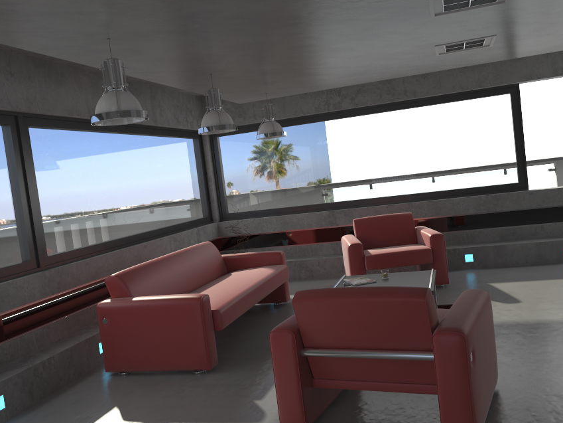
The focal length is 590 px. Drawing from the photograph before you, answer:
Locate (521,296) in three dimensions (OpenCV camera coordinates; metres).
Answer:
(2.56, 0.91, 6.31)

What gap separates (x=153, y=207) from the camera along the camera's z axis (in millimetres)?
7861

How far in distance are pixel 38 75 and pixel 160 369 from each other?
9.93ft

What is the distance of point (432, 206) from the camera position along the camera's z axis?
28.2 feet

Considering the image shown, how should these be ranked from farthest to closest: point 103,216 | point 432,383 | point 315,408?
point 103,216 → point 315,408 → point 432,383

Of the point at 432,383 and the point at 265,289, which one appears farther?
the point at 265,289

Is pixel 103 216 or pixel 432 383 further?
pixel 103 216

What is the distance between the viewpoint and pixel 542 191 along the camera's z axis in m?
8.18

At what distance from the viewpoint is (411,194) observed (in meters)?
8.80

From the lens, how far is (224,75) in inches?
231

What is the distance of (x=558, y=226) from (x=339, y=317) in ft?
19.4

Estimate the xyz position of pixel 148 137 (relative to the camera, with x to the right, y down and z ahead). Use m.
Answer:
(-1.79, -1.00, 7.93)

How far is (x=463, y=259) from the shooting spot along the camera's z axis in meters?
8.17

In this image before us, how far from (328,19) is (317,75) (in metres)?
2.36

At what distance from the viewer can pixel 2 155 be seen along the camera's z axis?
5.27 metres

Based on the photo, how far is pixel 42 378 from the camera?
4.81m

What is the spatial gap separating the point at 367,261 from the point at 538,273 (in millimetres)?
2186

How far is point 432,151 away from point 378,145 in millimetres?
780

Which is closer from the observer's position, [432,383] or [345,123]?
[432,383]

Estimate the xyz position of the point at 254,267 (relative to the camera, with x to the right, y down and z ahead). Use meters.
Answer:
(-0.33, 0.69, 7.22)

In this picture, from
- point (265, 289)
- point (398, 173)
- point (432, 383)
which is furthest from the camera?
point (398, 173)

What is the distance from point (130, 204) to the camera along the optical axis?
7313 millimetres

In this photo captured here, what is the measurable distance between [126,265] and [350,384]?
13.0 feet
